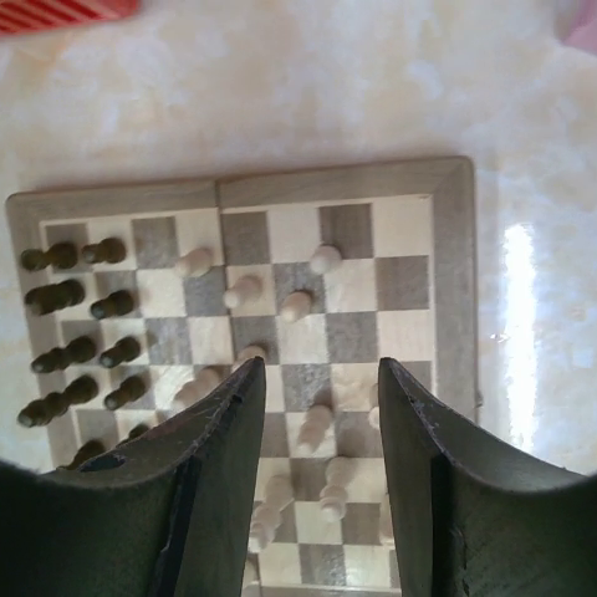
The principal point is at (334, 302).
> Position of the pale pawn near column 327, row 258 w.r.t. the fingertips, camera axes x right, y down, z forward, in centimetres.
(0.0, -4.5, 12.1)
